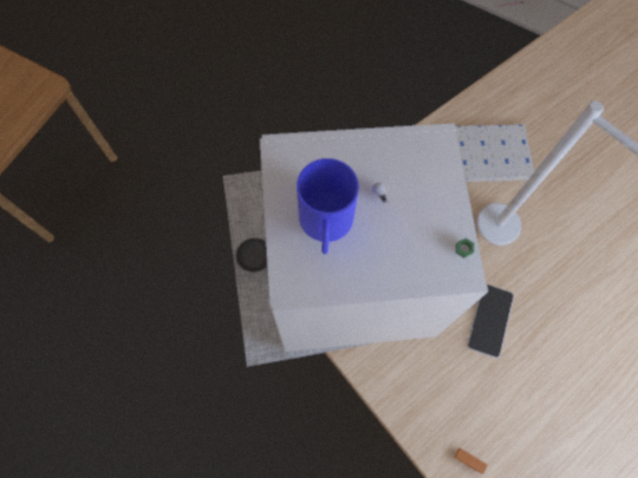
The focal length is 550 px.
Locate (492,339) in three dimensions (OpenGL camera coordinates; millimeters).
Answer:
(369, -214, -1150)

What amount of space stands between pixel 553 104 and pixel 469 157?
11.47 inches

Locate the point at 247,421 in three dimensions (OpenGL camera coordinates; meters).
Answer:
(-0.237, -0.612, -1.851)

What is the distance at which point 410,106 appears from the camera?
7.510 ft

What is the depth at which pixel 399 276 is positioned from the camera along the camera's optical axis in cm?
81.9

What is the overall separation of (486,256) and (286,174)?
0.570 m

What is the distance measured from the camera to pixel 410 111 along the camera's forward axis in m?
2.281

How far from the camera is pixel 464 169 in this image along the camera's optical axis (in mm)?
1279

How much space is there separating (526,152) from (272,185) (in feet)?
2.376

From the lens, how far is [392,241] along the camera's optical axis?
0.838 m

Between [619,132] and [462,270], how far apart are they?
314mm

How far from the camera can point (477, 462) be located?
105.6 cm

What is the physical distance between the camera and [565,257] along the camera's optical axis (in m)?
1.224

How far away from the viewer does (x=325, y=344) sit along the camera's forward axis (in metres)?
1.107

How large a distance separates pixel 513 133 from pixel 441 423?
0.703m

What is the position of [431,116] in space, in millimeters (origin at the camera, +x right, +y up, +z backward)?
(281, 305, -1352)

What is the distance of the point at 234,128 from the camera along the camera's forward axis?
2.245 metres
